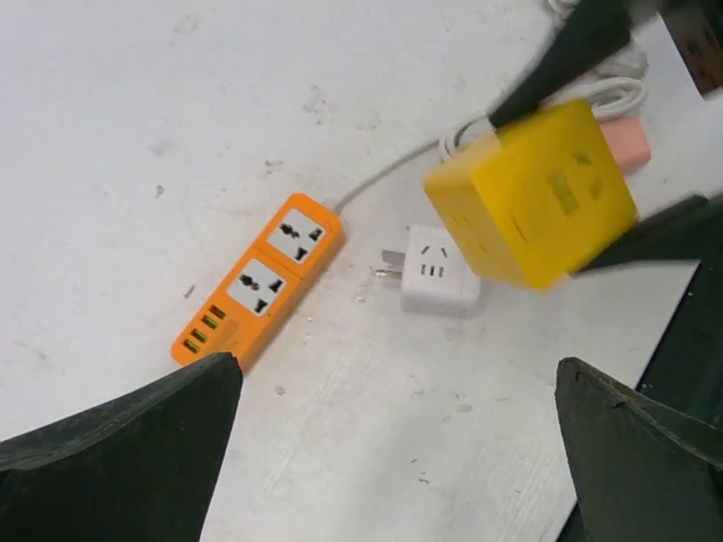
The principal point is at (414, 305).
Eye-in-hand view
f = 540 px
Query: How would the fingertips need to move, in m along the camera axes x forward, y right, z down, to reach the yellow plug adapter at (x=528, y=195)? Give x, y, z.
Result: (0.057, 0.049, -0.059)
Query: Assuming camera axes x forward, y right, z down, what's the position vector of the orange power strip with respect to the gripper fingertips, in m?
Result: (0.251, -0.119, -0.013)
